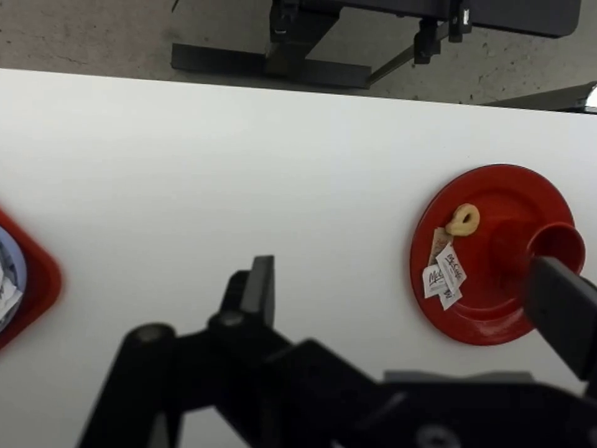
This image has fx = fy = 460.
Please tell me the depth of the spot at column 111, row 73 as seen from the camera. A rough figure will do. Spell it out. Answer: one hundred forty-two centimetres
Is the red tray at column 43, row 268 nearer to the point the photo was taken from than the spot at column 550, row 298? True or false? Answer: false
I need the actual distance from the spot at column 344, row 160 to the red tray at column 43, row 268, not the on-screen one. A rough figure will do. Spell it out. Answer: thirty-nine centimetres
Work out how far the spot at column 23, row 417 is from the camera's viewpoint. A rough figure will do. Spell it out. Answer: fifty-seven centimetres
Are the camera and the spot at column 344, row 160 separated by more than 20 centimetres? True or false? Answer: true
I'm checking: the spot at column 438, row 23 further than 50 centimetres from the camera? True or false? Answer: true
Do you think the spot at column 162, row 35 or the spot at column 231, row 341 is closer to the camera? Answer: the spot at column 231, row 341
Give an estimate of the distance between the spot at column 231, row 341 and the spot at column 111, row 73. A rough figure will do. Spell it out. Answer: one hundred fifty centimetres
